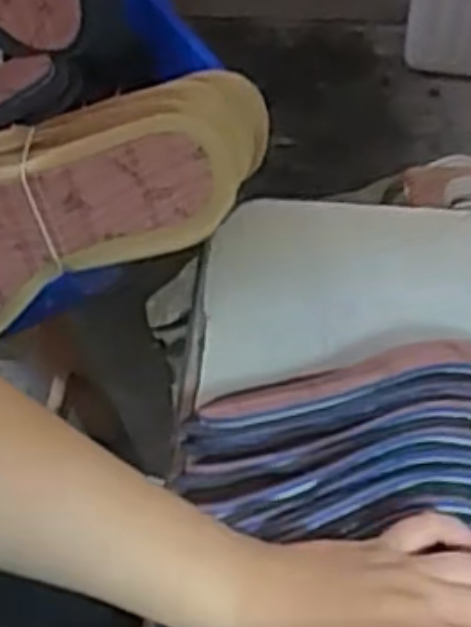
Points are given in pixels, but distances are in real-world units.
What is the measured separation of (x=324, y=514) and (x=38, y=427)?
164mm

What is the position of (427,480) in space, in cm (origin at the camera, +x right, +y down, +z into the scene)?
(10.0, 8.8, 53.2)

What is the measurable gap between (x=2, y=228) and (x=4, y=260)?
0.067 ft

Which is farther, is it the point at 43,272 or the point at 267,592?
the point at 43,272

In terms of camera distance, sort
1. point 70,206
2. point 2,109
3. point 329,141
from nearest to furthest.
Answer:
point 70,206
point 2,109
point 329,141

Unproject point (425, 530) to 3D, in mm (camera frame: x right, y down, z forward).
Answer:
(92, 106, 493)

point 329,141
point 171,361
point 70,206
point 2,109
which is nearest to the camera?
point 70,206

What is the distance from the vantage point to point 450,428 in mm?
545

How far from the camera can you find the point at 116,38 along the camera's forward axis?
86.0cm

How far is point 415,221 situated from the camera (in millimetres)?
716

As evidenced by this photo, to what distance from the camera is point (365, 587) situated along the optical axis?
0.46 meters

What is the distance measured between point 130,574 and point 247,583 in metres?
0.05

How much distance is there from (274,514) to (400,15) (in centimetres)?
167.9

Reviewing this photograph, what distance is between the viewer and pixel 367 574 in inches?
18.45

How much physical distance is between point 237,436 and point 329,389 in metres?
0.06

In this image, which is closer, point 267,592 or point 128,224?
point 267,592

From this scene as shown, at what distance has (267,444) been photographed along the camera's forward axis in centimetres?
55.3

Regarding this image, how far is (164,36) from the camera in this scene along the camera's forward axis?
0.86m

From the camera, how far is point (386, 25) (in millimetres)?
2030

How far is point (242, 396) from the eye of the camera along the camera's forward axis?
0.60 m

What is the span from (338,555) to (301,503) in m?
0.05

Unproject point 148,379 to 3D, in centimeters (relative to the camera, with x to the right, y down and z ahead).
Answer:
(-13.8, 10.4, 156.9)

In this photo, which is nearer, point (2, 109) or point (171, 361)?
point (2, 109)
